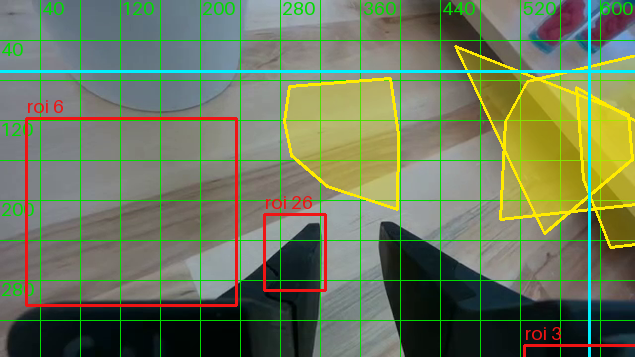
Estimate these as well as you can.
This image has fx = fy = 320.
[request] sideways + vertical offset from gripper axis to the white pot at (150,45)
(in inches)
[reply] 3.1 inches left; 2.5 inches up
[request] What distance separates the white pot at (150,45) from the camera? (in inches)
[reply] about 5.0 inches
